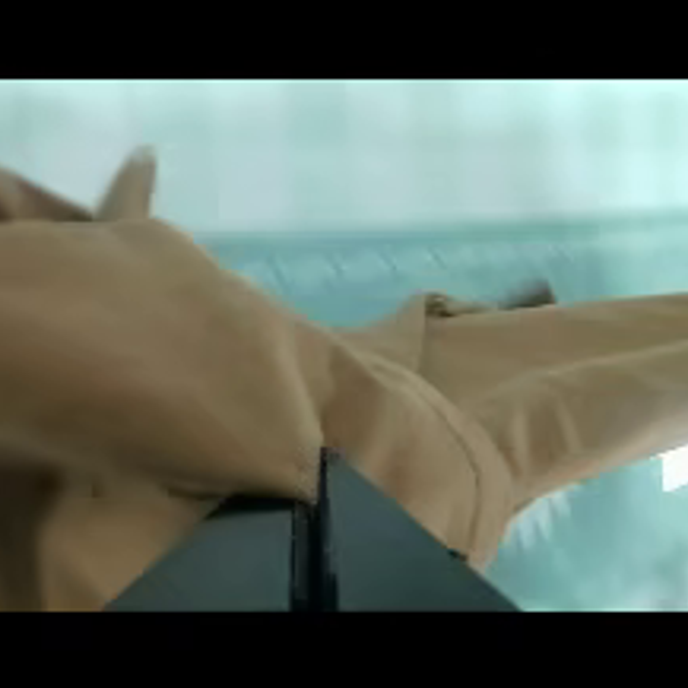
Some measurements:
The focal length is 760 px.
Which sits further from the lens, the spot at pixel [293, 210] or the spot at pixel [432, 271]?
the spot at pixel [432, 271]
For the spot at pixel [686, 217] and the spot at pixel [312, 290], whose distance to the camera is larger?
the spot at pixel [686, 217]
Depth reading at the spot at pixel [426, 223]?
40.9 centimeters
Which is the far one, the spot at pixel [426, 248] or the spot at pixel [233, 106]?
the spot at pixel [426, 248]
